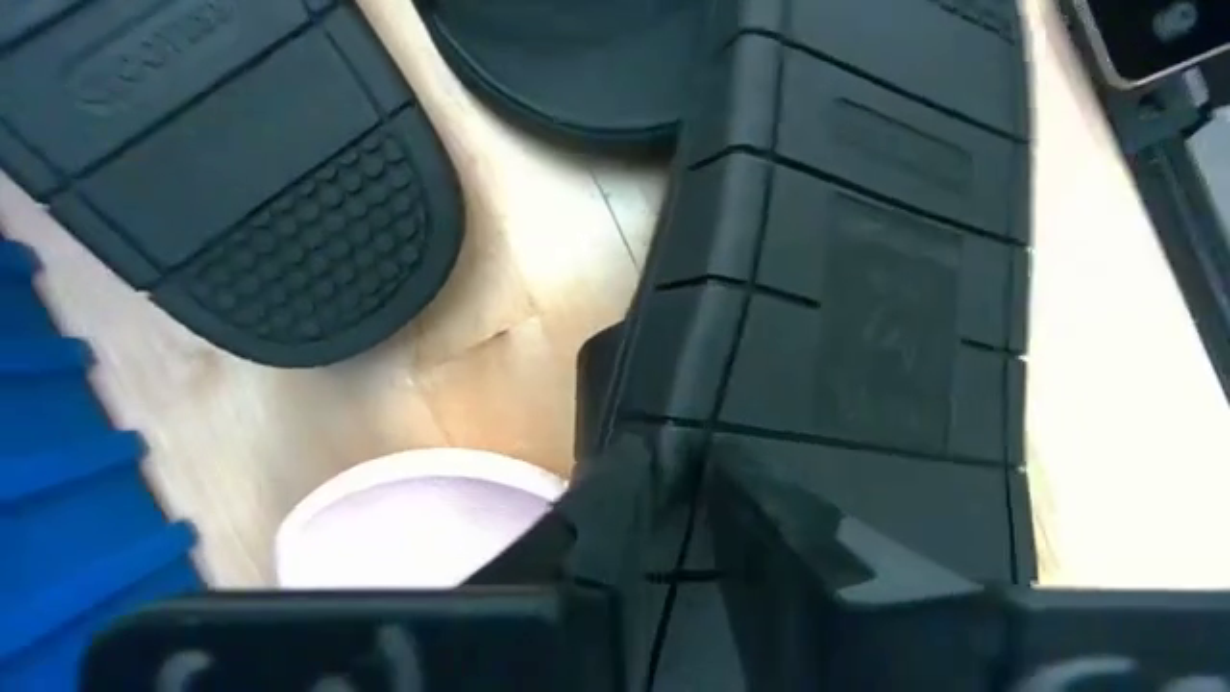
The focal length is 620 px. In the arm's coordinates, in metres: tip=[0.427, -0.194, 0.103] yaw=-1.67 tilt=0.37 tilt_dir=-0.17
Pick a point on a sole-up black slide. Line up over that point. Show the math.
Sole-up black slide: at (220, 143)
Where the gripper would land: (678, 460)
Offset right in the image ≈ -0.104 m
Offset up in the image ≈ 0.069 m
Image right, in the arm's axes = (cos(yaw), sin(yaw)) = (cos(-1.67), sin(-1.67)) = (-0.099, -0.995)
Image up, in the arm's axes = (-sin(yaw), cos(yaw)) = (0.995, -0.099)
Move = offset right × image right + offset up × image up = -0.104 × (-0.099, -0.995) + 0.069 × (0.995, -0.099) = (0.079, 0.097) m
Target = tip + move = (0.427, -0.194) + (0.079, 0.097) = (0.506, -0.097) m
Distance to move = √(0.079² + 0.097²) = 0.125 m
Lined up to begin with (within 0.02 m)? 0.125 ≥ 0.02, so no
